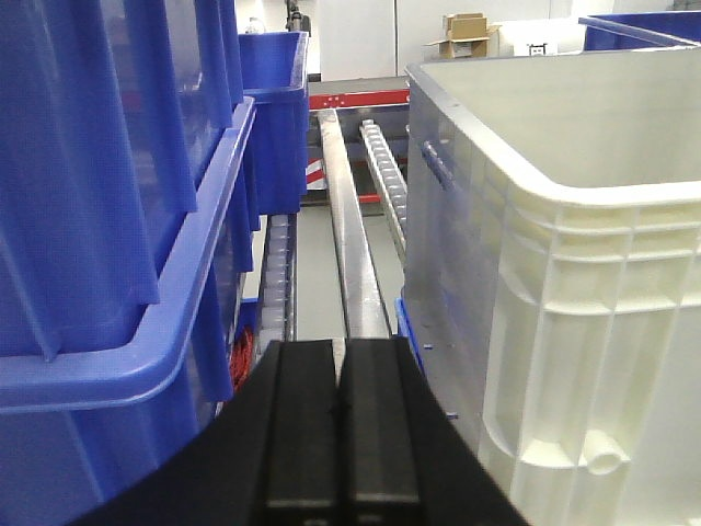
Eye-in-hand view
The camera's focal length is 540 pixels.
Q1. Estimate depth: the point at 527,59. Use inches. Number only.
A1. 17.4

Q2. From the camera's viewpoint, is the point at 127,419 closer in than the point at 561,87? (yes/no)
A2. yes

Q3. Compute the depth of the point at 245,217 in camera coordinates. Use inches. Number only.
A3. 21.4

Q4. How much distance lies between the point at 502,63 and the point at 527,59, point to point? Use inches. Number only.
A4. 0.9

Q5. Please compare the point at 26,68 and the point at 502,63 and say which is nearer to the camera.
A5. point at 26,68

